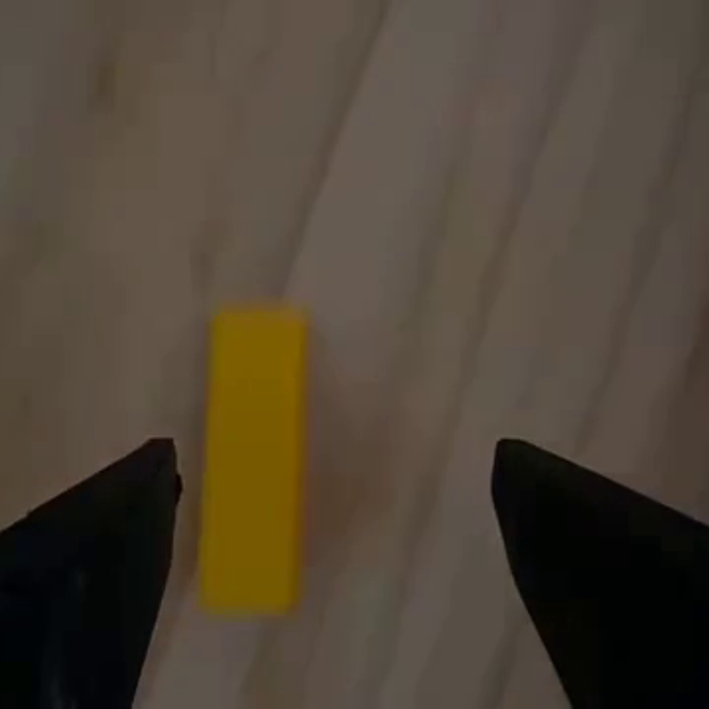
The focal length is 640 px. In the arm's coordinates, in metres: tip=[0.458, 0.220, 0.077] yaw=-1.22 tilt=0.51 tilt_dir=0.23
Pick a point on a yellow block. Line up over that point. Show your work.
Yellow block: pixel (253, 453)
Spot straight below the gripper: (310, 467)
Gap right in the image ≈ -0.016 m
Gap up in the image ≈ 0.004 m
Image right, in the arm's axes = (cos(yaw), sin(yaw)) = (cos(-1.22), sin(-1.22)) = (0.344, -0.939)
Image up, in the arm's axes = (-sin(yaw), cos(yaw)) = (0.939, 0.344)
Move = gap right × image right + gap up × image up = -0.016 × (0.344, -0.939) + 0.004 × (0.939, 0.344) = (-0.002, 0.016) m
Goal = tip + move = (0.458, 0.220) + (-0.002, 0.016) = (0.456, 0.236) m
Length of the move = √((-0.002)² + 0.016²) = 0.016 m
Lined up already (within 0.02 m)? 0.016 < 0.02, so yes
